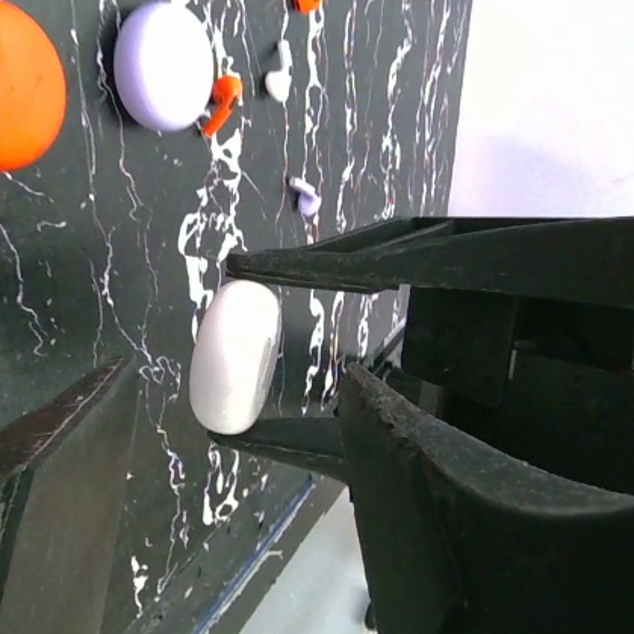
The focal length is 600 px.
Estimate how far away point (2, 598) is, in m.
0.07
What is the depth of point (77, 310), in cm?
24.2
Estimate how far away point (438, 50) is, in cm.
58.4
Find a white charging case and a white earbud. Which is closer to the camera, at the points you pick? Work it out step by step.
White charging case: at (238, 342), depth ~ 17.2 cm
White earbud: at (280, 77), depth ~ 32.4 cm
Depths: 17.2 < 32.4
Closer to the camera: white charging case
